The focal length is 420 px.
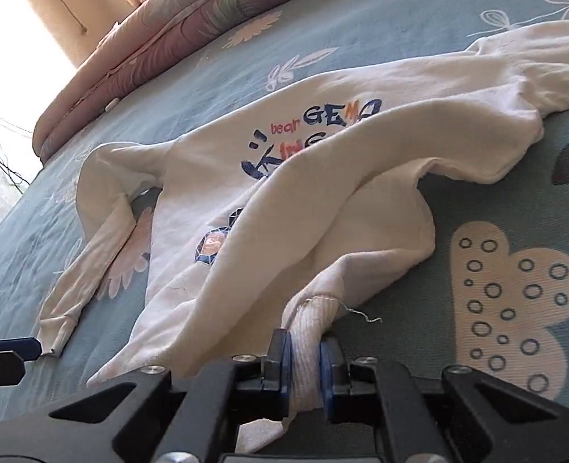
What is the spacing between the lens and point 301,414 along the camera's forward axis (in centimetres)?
18.3

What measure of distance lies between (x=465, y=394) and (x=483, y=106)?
15.9 cm

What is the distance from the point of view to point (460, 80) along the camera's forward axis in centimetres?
27.6

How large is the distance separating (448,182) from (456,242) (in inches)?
1.90

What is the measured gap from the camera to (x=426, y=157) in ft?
0.65

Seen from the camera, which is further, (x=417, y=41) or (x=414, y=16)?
(x=414, y=16)

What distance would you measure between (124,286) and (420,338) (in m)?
0.31

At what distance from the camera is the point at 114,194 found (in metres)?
0.52

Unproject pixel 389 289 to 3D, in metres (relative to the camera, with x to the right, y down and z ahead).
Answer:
(0.055, 0.030, 0.218)

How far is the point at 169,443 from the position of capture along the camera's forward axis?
6.2cm

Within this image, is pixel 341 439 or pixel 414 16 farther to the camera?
pixel 414 16

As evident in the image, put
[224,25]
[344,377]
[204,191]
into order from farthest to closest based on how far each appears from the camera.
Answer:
[224,25] → [204,191] → [344,377]

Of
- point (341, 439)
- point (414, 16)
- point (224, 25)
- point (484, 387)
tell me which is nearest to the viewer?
point (484, 387)

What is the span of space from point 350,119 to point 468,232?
0.504ft

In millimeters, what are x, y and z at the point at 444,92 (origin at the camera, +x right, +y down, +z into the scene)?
(115, -101, 280)

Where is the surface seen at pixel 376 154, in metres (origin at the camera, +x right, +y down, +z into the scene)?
(0.044, -0.037, 0.199)

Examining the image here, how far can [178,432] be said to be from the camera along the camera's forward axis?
6.6 cm

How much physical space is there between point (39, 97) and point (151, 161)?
2141 millimetres

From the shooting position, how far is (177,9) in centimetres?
100.0

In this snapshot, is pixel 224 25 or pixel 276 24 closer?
pixel 276 24

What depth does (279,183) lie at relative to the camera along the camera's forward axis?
0.656ft

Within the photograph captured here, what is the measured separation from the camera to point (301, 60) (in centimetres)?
54.3

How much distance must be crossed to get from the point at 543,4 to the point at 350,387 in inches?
17.07
